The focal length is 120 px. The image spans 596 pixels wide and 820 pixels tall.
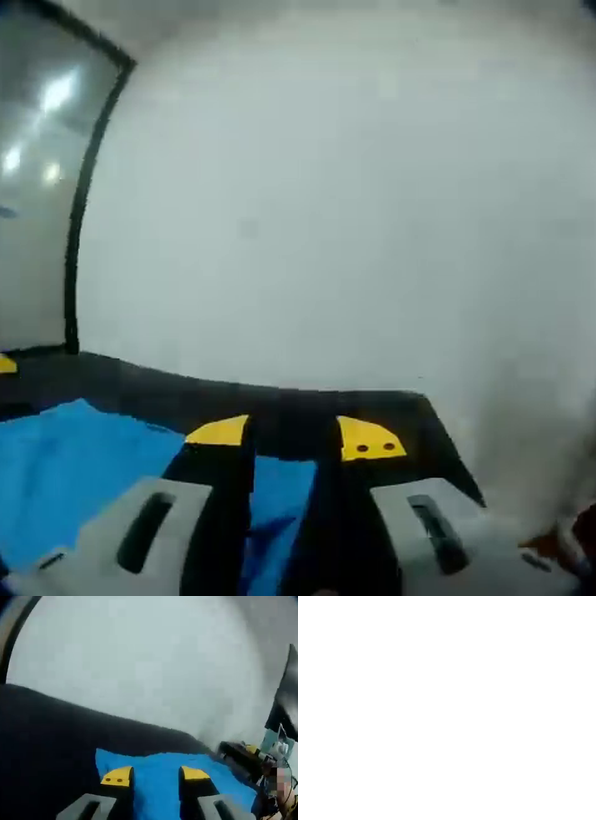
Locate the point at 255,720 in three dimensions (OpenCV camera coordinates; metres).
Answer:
(2.027, 0.195, 1.525)

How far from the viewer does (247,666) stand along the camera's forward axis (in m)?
0.914

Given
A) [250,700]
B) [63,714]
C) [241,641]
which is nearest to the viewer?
[63,714]

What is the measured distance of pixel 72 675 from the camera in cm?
41.2

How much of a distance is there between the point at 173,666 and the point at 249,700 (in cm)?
132.9

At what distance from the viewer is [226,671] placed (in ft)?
2.577

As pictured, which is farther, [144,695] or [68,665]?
[144,695]

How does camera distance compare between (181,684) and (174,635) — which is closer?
(174,635)

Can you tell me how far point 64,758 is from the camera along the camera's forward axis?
6.39 inches

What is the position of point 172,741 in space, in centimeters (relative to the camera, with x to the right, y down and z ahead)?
(10.2, 14.9, 49.6)

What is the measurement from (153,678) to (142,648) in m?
0.163

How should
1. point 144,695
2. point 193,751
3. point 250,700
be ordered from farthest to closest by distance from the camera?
1. point 250,700
2. point 144,695
3. point 193,751

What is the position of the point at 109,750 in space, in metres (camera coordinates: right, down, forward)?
(-0.097, 0.102, 0.261)

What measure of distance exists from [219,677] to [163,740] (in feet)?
2.234

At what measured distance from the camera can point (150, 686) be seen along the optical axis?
1.904 feet

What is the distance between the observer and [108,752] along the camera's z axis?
253 mm

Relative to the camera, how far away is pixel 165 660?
1.861ft

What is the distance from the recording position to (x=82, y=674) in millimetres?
432

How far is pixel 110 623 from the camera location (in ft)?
1.319

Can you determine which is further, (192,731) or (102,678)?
(192,731)

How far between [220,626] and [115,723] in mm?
1009

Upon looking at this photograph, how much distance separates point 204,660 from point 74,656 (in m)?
0.733

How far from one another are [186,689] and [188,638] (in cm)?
31.9
